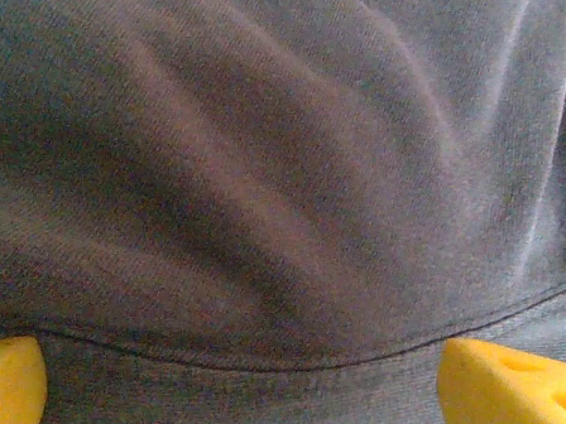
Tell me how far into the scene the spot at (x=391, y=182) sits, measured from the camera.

5.0 in

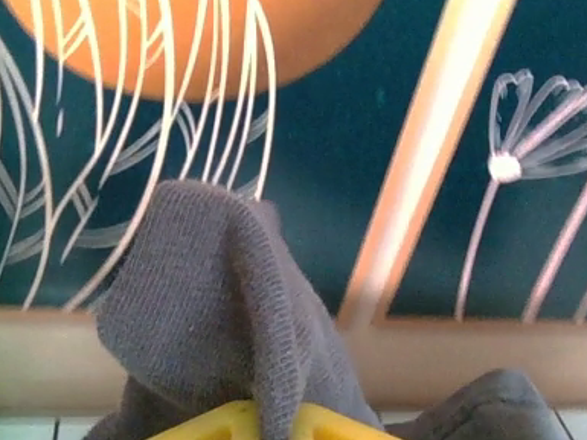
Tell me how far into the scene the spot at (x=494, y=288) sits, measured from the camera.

21.3 in

